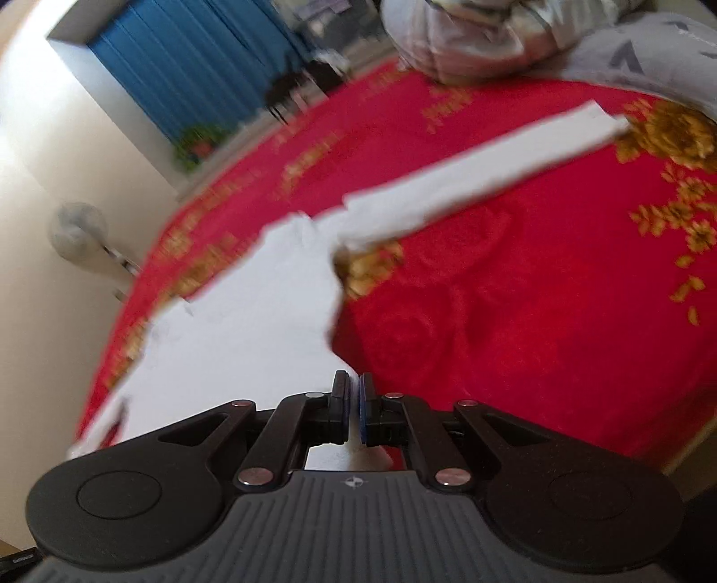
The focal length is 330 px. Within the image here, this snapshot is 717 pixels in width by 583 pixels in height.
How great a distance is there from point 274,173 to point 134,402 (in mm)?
758

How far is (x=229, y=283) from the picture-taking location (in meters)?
0.583

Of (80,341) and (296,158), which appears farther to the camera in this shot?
(80,341)

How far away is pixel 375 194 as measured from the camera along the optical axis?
0.495 m

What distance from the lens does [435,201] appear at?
39.8 centimetres

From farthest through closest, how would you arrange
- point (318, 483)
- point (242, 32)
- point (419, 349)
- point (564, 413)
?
point (242, 32) → point (419, 349) → point (564, 413) → point (318, 483)

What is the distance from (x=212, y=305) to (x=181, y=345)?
0.299ft

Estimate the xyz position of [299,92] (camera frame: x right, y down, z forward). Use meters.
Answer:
(-0.347, -1.303, 1.801)

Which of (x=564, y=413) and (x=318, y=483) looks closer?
(x=318, y=483)

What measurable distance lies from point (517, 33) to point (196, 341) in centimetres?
82.4

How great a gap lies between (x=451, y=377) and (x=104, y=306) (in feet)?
7.830

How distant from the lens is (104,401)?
2.077 feet

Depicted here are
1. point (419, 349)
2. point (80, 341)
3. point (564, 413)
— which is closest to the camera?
point (564, 413)

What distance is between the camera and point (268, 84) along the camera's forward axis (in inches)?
86.20

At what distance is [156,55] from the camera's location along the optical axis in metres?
1.777

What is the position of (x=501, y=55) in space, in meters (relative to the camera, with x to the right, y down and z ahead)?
(0.298, -0.497, 0.499)

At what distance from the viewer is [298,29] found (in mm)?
1839

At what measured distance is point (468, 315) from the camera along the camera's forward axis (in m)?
0.288

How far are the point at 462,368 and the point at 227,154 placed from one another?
218.6cm

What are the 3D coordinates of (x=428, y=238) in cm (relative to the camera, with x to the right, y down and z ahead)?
(8.5, -7.1, 37.9)

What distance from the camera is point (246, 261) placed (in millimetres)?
597

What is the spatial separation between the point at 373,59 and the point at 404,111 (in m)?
1.424
